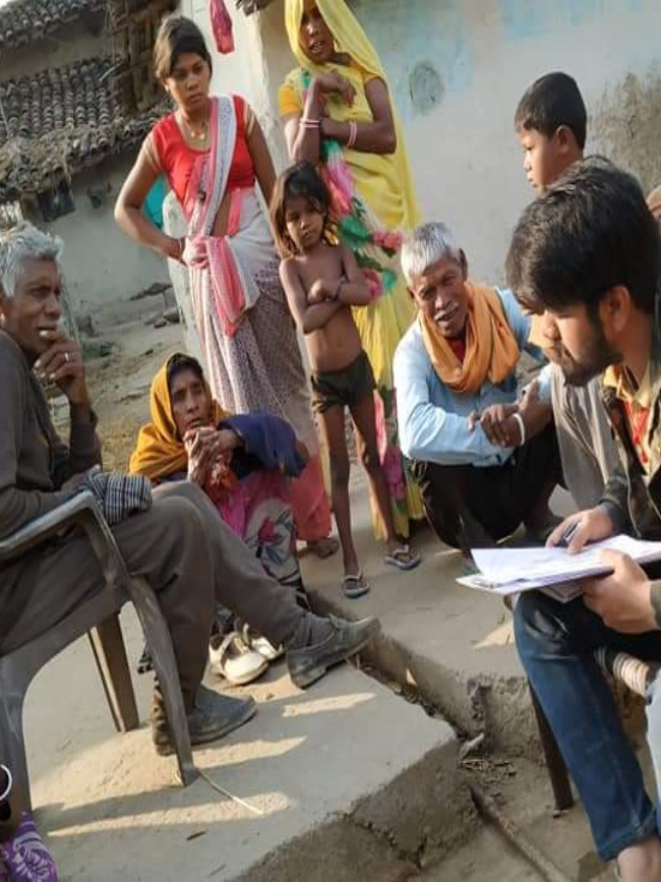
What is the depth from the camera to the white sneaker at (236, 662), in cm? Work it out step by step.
Edges: (214, 638), (260, 677)
Physical size across the line of sight ~ 19.8 cm
Size in the image = sqrt((260 - 214)**2 + (677 - 638)**2) = 60 px
Focal length ~ 1000 px
Distance = focal length * physical size / size in the image = 1000 * 19.8 / 60 = 330.0 cm
